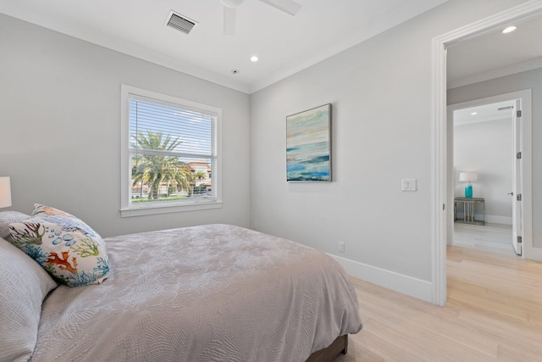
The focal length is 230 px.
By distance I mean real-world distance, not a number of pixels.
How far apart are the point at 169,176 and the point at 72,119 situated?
4.01 ft

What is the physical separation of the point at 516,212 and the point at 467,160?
11.8 ft

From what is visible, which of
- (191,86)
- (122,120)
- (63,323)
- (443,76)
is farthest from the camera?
(191,86)

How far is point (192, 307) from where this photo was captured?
0.92 meters

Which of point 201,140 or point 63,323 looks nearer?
point 63,323

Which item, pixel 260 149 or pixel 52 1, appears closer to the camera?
pixel 52 1

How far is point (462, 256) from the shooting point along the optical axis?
349 centimetres

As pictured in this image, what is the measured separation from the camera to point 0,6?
215 centimetres

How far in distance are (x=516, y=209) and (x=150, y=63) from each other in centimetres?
569

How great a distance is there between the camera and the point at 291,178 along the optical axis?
133 inches

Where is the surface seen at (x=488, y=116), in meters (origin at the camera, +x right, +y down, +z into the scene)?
(5.42, -1.61, 5.84)

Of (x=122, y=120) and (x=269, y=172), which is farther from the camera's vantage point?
(x=269, y=172)

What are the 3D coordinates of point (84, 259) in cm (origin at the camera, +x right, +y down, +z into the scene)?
(-87, 37, 109)

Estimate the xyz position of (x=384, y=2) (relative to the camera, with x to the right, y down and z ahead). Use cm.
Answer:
(108, -170, 222)

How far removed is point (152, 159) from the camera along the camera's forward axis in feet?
10.3

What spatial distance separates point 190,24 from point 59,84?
1504 millimetres

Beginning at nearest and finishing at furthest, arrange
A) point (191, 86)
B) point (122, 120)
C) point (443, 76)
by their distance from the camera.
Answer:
point (443, 76)
point (122, 120)
point (191, 86)

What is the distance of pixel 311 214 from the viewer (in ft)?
10.5

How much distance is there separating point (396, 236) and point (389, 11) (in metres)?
2.28

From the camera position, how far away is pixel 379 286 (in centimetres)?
250

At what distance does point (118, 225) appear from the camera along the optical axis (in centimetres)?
282

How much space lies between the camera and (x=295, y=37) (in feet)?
9.09

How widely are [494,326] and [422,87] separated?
2.06 meters
